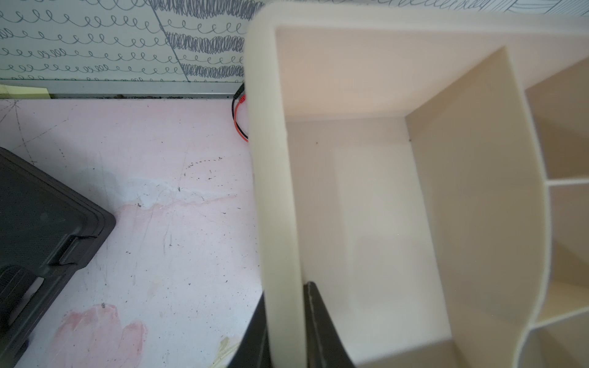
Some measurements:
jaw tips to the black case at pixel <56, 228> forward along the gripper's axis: 11.6 cm.
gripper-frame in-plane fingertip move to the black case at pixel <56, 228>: Left by 25.6 cm, then down by 5.8 cm.
